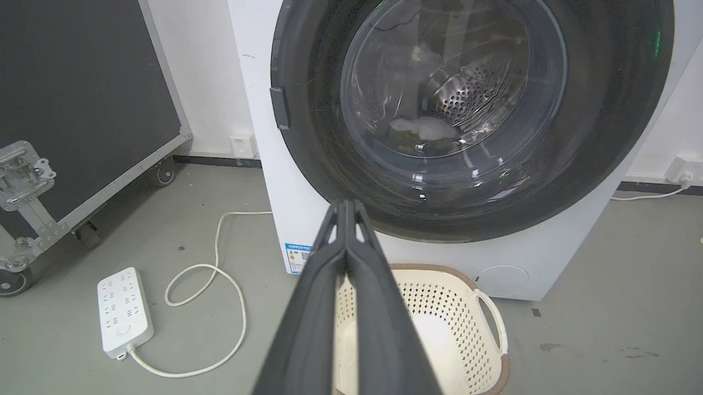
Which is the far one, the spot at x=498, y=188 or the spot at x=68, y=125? The spot at x=68, y=125 sits farther back.
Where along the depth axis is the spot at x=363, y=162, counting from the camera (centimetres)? Depth: 46.0 centimetres.
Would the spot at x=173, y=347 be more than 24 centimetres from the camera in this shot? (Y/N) Y
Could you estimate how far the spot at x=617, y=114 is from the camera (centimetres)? The spot at x=617, y=114 sits about 31.0 centimetres away.
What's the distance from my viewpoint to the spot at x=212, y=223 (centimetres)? 91.0 centimetres or so.
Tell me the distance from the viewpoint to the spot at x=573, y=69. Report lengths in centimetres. Around 31.9 centimetres.
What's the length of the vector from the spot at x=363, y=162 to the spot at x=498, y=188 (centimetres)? Roughly 21.7 centimetres.
